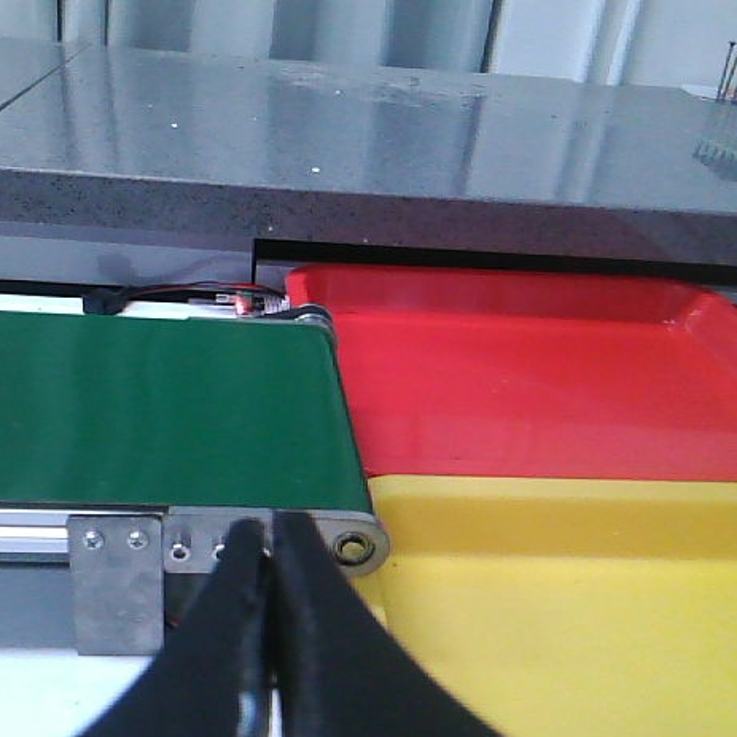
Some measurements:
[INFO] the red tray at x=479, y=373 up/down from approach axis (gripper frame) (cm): 12.0 down
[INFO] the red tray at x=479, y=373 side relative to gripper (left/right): right
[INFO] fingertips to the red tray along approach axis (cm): 39.3
